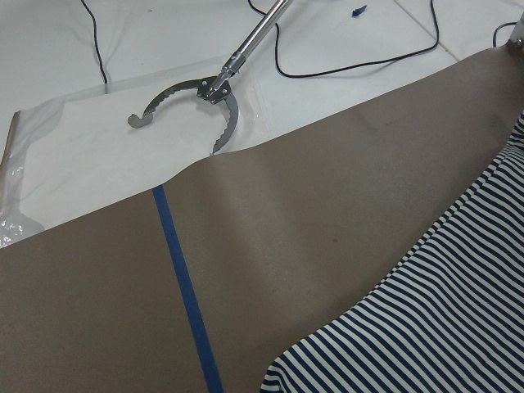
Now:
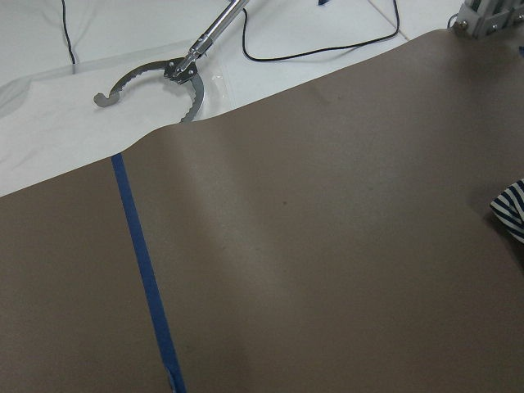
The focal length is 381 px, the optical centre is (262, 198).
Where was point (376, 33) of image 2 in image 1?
[415, 45]
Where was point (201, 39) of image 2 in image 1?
[233, 57]
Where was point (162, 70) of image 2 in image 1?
[195, 89]
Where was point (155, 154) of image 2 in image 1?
[197, 186]
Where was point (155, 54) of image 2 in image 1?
[187, 72]
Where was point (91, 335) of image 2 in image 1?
[140, 382]
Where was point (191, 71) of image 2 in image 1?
[224, 90]
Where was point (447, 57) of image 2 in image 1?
[501, 79]
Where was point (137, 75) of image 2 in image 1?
[170, 95]
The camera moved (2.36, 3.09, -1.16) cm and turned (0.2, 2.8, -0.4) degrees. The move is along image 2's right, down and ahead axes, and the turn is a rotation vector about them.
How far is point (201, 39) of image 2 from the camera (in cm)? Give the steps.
Same point in image 1: (233, 57)
Lens distortion: small
Without the rotation = (233, 57) rotated by (-0.2, -2.8, 0.4) degrees = (215, 58)
Shift in y = 58 - 39 = 19 px
Pixels from centre = 58 - 198 = -140 px
Depth = (focal length * move down - pixels from centre * move ahead) / shift = (381 * 3.09 - (-140) * (-1.16)) / 19 = (1177.29 - 162.4) / 19 = 1014.89 / 19 = 53.4 cm
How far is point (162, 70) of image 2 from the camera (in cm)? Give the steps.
Same point in image 1: (195, 89)
Lens distortion: small
Without the rotation = (195, 89) rotated by (-0.2, -2.8, 0.4) degrees = (176, 89)
Shift in y = 89 - 70 = 19 px
Pixels from centre = 89 - 198 = -109 px
Depth = (focal length * move down - pixels from centre * move ahead) / shift = (381 * 3.09 - (-109) * (-1.16)) / 19 = (1177.29 - 126.44) / 19 = 1050.85 / 19 = 55.3 cm
